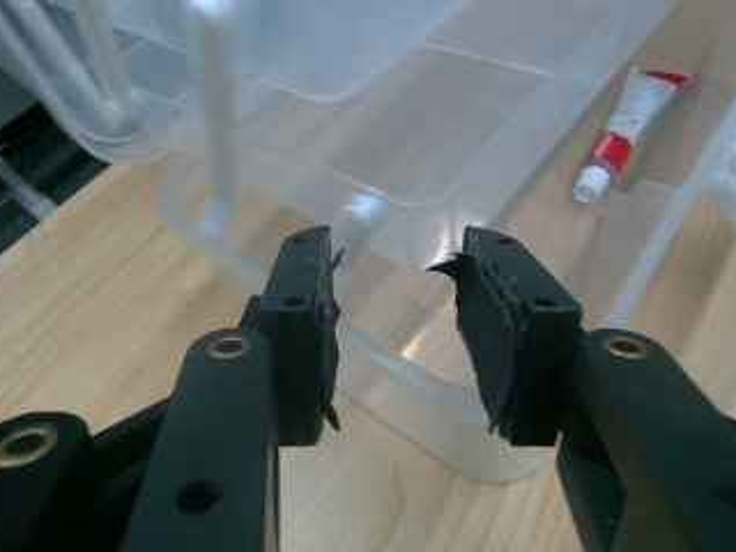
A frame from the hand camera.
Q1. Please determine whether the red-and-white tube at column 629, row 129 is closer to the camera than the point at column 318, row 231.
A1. no

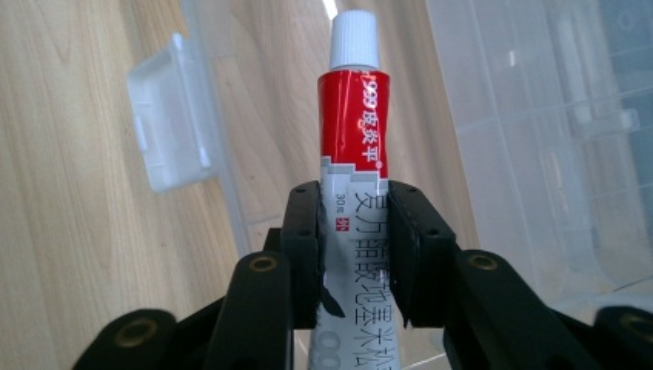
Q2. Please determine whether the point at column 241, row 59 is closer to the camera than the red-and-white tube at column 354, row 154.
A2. no

